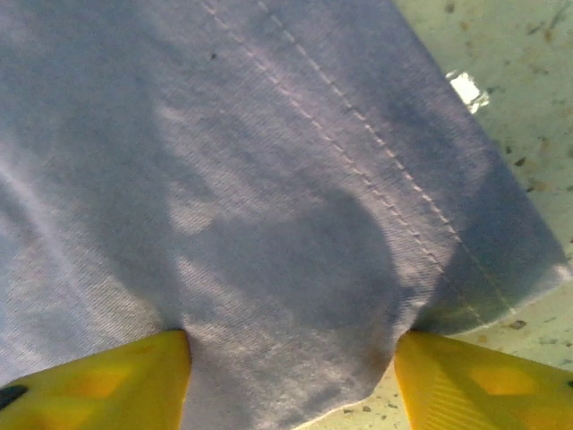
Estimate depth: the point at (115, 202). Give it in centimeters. It's about 7.2 centimetres away.
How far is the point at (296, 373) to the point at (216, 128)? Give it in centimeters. approx 6.8 centimetres
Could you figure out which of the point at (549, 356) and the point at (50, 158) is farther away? the point at (549, 356)
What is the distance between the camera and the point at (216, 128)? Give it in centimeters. Approximately 6.4 centimetres.
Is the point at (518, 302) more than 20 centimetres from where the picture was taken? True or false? False
